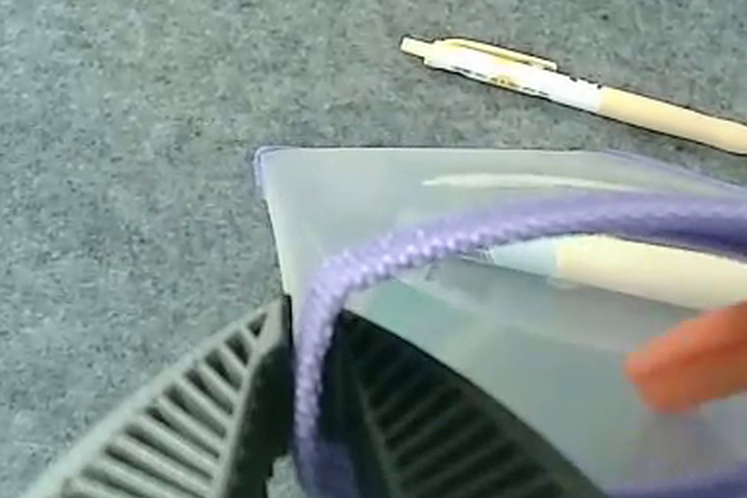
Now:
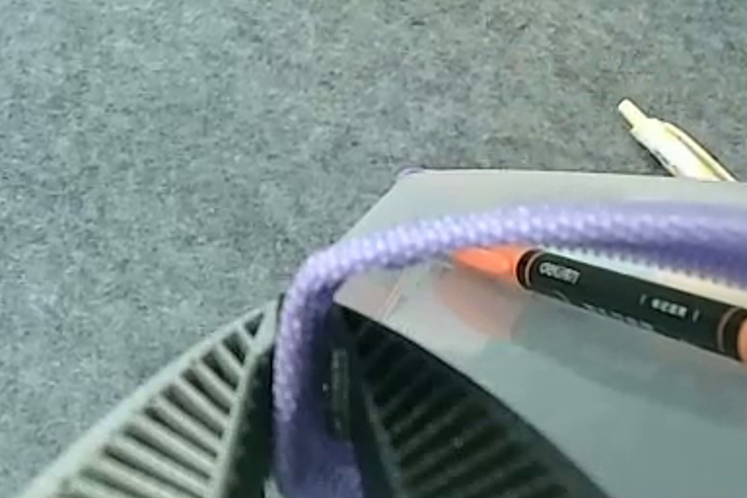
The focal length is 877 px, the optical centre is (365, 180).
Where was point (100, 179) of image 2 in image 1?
out of view
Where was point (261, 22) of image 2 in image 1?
[88, 27]
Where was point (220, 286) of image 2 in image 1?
[81, 297]
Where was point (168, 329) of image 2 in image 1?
[33, 349]
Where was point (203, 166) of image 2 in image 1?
[47, 180]
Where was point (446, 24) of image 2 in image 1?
[274, 1]
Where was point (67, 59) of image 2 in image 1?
out of view
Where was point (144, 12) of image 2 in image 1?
out of view
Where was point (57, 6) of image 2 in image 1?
out of view
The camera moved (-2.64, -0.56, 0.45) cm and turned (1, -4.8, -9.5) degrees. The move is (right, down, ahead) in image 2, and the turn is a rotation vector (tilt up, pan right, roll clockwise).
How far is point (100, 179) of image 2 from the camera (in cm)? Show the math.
In image 1: out of view, so can't triangulate
Depth ~ 30.4 cm
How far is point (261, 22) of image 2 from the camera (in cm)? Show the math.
In image 1: (88, 27)
Lens distortion: small
Corrected for the turn = (88, 27) rotated by (-1, 4.8, 9.5) degrees = (194, 9)
Disparity in x = 194 - 261 = -67 px
Pixels from centre = 194 - 365 = -171 px
Depth = (focal length * move right - pixels from centre * move ahead) / disparity = (877 * (-2.64) - (-171) * 0.45) / (-67) = (-2315.28 - (-76.95)) / (-67) = -2238.33 / (-67) = 33.4 cm
